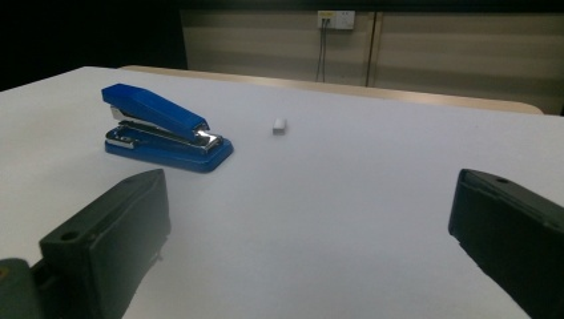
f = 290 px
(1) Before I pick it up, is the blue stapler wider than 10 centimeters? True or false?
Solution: false
